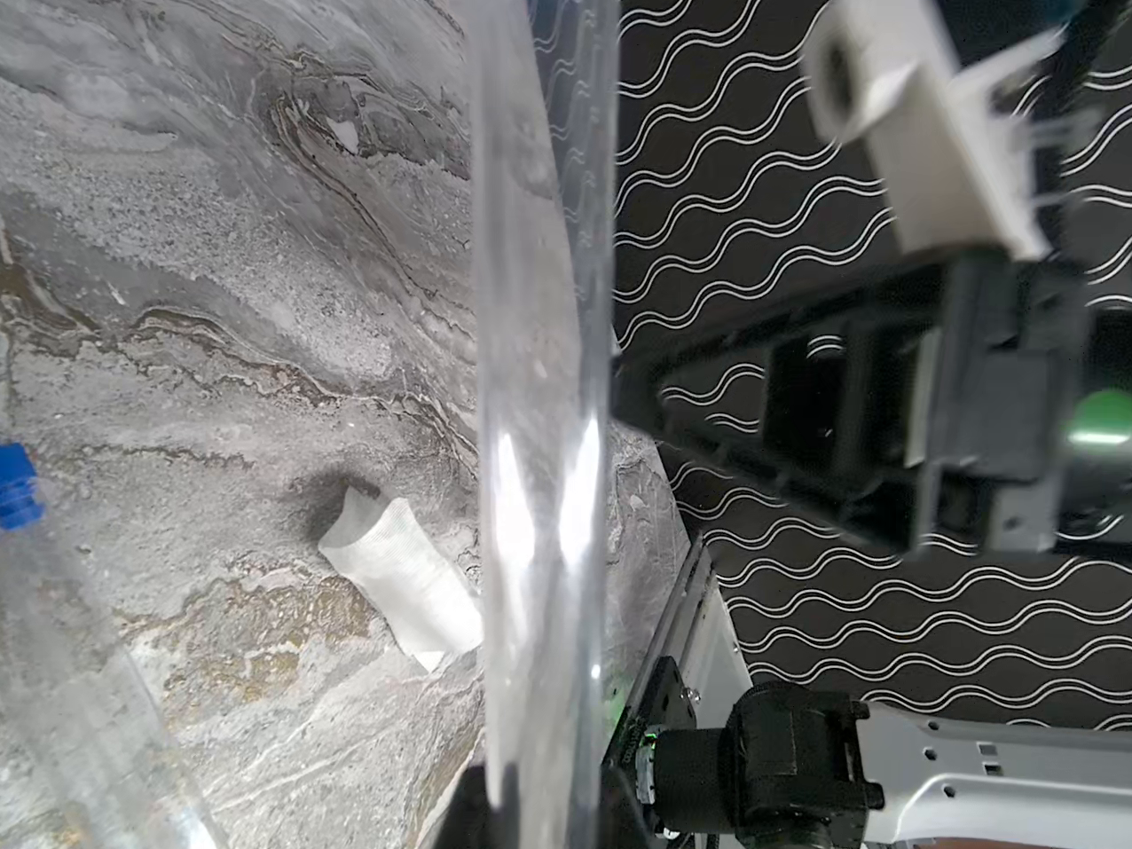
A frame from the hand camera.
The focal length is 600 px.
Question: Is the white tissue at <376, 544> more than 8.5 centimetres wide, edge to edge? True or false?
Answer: false

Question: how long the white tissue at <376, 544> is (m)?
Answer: 0.094 metres

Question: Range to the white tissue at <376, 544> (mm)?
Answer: 249 millimetres

